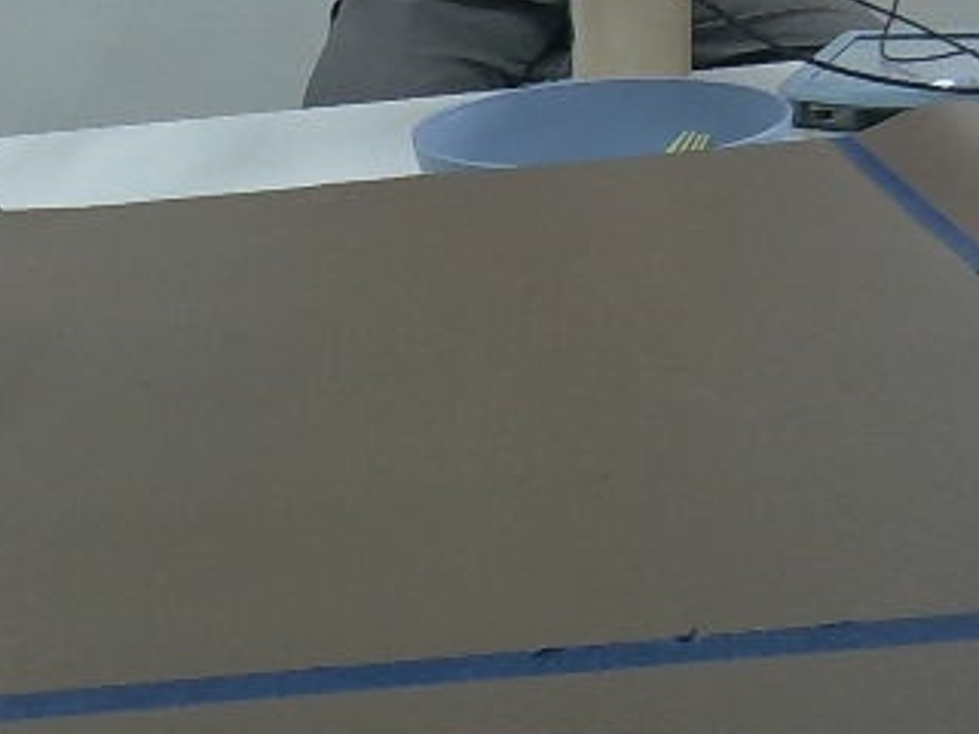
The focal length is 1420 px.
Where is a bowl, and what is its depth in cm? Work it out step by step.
Location: (643, 114)
Opposite edges: (413, 135), (787, 102)
Apparent size = √((787 - 413)² + (135 - 102)²) = 375 px
Actual size ≈ 19.9 cm
Depth = focal length × actual size / apparent size = 1420 × 19.9 / 375 = 75.4 cm
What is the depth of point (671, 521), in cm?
34.4
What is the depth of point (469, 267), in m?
0.53
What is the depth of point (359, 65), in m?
1.43
